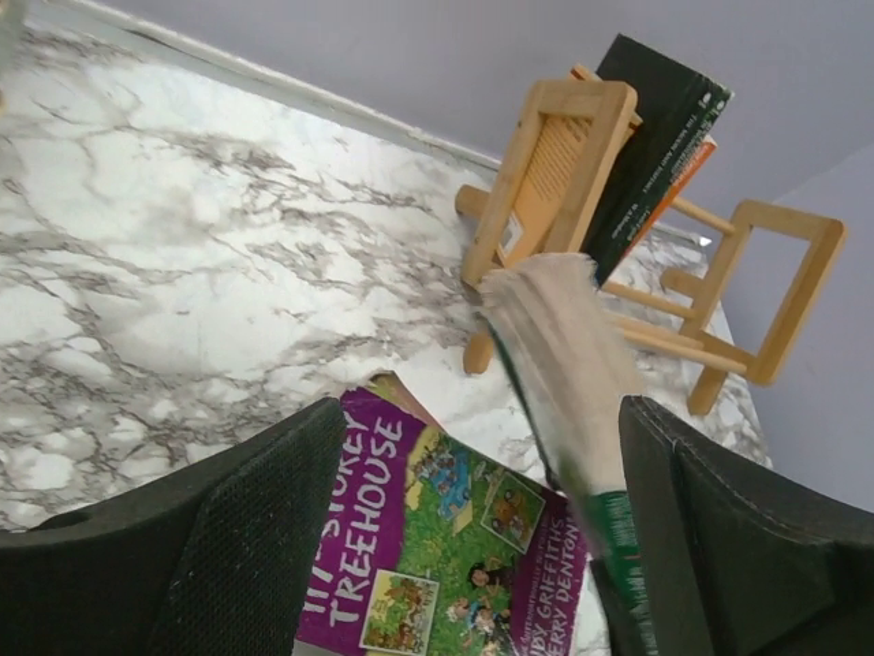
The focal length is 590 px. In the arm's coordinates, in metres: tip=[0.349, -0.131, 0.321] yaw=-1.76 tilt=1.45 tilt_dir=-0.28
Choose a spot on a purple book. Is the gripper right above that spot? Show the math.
Purple book: pixel (454, 554)
Where the gripper would land: (194, 576)
Gap right in the image ≈ 0.115 m
Gap up in the image ≈ 0.008 m
Image right, in the arm's axes = (cos(yaw), sin(yaw)) = (cos(-1.76), sin(-1.76)) = (-0.188, -0.982)
Image up, in the arm's axes = (-sin(yaw), cos(yaw)) = (0.982, -0.188)
Move = gap right × image right + gap up × image up = 0.115 × (-0.188, -0.982) + 0.008 × (0.982, -0.188) = (-0.014, -0.114) m
New position = tip + move = (0.349, -0.131) + (-0.014, -0.114) = (0.335, -0.245) m
Length of the move = √((-0.014)² + (-0.114)²) = 0.115 m
Lined up (within 0.02 m)? 0.115 ≥ 0.02, so no
